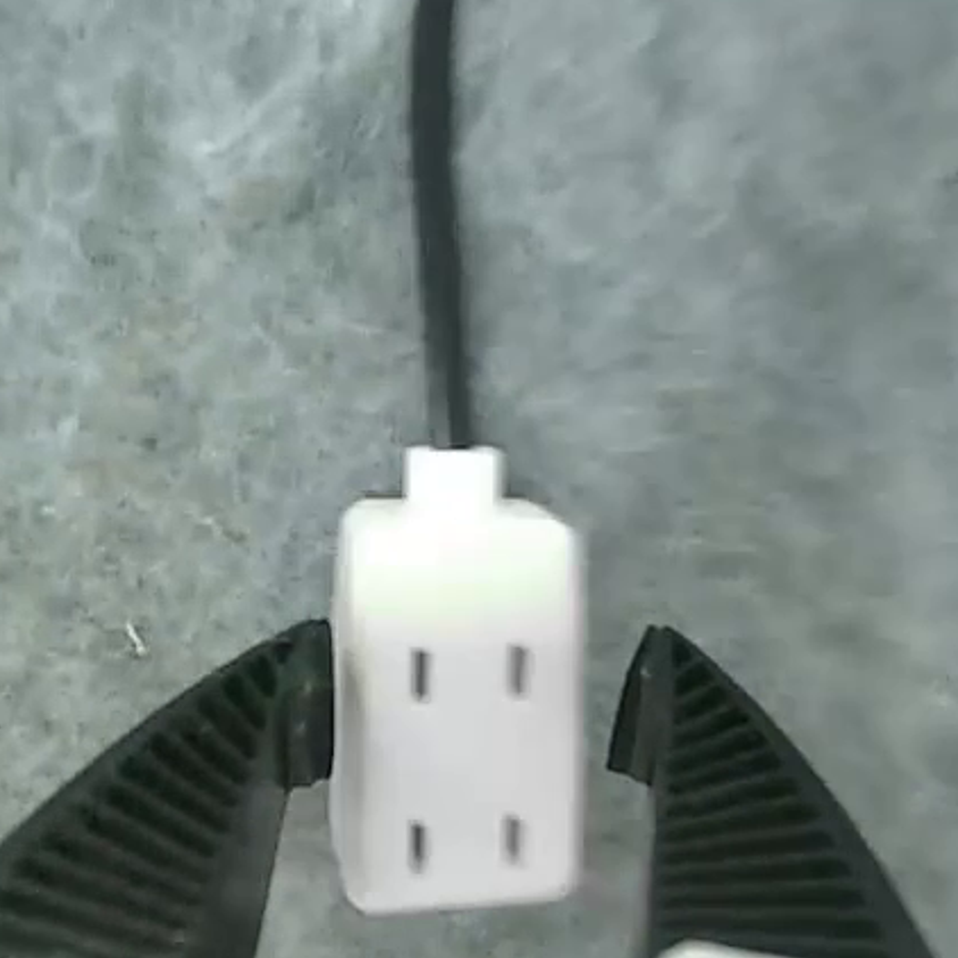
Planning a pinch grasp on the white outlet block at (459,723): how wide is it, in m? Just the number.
0.030

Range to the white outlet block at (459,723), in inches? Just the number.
4.9

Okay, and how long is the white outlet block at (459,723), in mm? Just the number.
57

